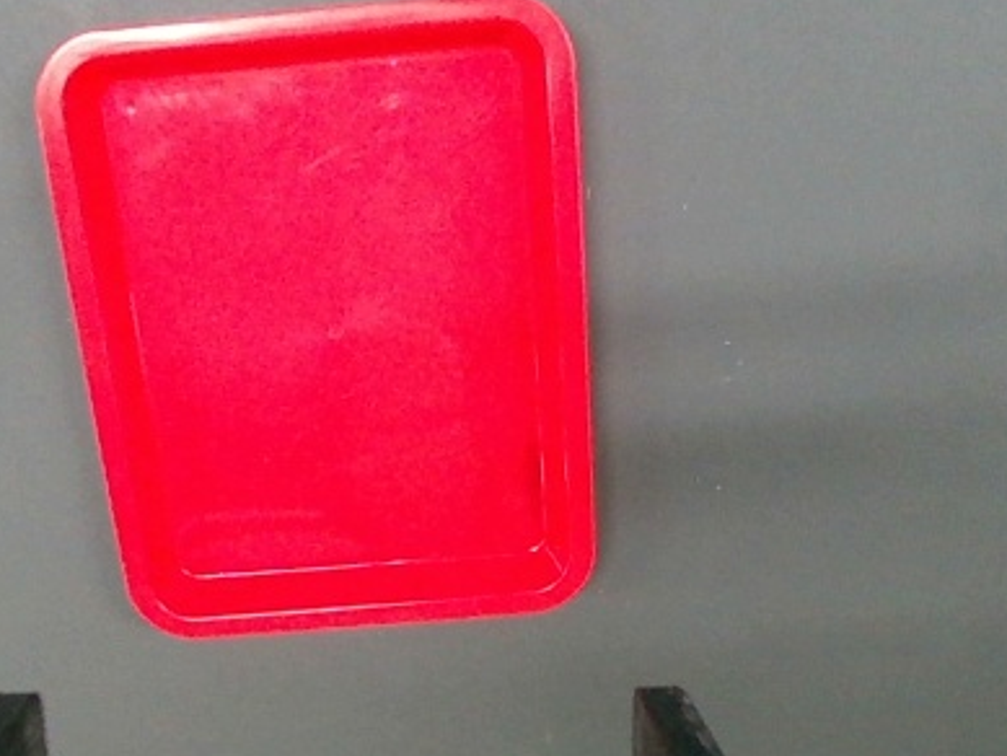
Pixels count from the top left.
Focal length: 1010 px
Prompt: If the red tray at [322, 208] slid sideways at a constant speed, which way, right or left, would get it out of the photo sooner?
Response: Left.

Prompt: If the camera pans steadily, which direction, left or right, keeps the red tray at [322, 208] in view the longest?
Response: Left.

